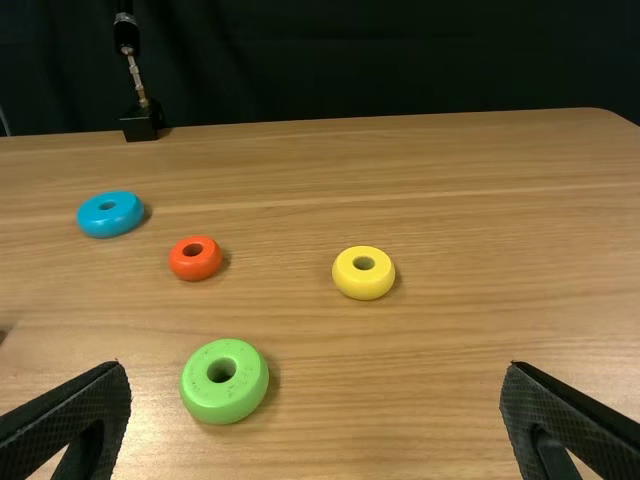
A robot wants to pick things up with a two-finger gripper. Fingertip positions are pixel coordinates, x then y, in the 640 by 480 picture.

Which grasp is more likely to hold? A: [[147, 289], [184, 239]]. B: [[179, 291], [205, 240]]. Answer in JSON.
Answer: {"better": "B", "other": "slips"}

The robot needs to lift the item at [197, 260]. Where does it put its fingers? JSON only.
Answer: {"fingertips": [[159, 275], [234, 253]]}

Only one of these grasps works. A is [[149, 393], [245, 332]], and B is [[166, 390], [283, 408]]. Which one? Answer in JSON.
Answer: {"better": "B", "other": "slips"}

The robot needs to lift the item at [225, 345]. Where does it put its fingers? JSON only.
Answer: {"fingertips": [[167, 413], [283, 364]]}

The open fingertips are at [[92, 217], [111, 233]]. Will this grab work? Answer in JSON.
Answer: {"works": false, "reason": "too_narrow"}

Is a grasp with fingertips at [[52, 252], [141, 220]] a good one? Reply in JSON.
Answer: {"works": false, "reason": "slips"}

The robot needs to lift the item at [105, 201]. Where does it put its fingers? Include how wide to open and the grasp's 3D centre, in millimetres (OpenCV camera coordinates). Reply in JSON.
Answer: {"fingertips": [[70, 234], [154, 206]], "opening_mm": 83, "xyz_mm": [-203, -23, 393]}

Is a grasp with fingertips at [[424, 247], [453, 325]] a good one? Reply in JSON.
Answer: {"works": false, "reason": "misses"}

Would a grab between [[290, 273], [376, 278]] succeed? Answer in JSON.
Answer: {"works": false, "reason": "finger_hits_object"}

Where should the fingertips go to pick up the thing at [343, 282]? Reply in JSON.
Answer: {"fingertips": [[319, 276], [406, 281]]}

